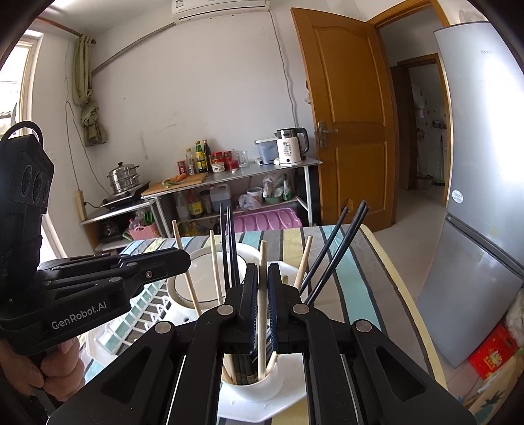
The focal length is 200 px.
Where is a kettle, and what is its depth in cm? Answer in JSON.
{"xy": [290, 154], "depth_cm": 120.2}
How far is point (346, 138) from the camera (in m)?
1.283
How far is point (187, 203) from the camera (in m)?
1.531
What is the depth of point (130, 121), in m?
1.331
